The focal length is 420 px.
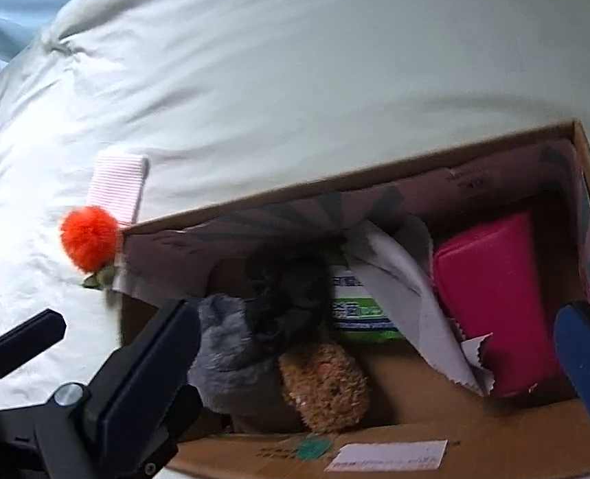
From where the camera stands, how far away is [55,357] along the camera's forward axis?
48.9 cm

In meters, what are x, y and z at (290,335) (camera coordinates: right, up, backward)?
(-0.004, -0.057, -0.248)

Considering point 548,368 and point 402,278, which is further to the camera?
point 402,278

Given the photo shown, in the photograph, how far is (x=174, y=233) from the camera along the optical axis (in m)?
0.282

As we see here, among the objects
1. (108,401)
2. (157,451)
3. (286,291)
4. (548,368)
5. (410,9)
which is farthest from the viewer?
(410,9)

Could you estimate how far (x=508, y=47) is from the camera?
0.249 metres

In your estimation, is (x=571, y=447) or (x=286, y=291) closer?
(x=571, y=447)

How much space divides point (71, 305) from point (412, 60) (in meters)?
0.473

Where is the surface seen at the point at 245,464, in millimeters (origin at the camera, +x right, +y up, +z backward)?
(-35, -137, -230)

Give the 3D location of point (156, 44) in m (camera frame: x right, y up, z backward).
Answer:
(-0.182, 0.231, -0.466)

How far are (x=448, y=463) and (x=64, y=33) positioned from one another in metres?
0.780

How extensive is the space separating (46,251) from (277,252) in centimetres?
42.1

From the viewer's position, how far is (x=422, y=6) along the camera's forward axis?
28.9 centimetres

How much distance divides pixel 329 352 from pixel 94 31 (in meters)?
0.601

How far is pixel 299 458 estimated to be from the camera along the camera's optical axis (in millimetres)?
230

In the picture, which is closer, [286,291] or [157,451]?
[157,451]

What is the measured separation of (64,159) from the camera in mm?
539

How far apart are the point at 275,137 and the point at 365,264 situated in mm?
147

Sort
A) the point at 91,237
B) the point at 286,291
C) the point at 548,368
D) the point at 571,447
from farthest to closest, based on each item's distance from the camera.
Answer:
the point at 91,237, the point at 286,291, the point at 548,368, the point at 571,447

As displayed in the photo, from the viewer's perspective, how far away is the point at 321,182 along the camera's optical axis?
213mm

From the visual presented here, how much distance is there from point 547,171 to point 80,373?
1.713ft

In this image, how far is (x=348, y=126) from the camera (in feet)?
1.019

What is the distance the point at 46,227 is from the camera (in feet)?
1.758
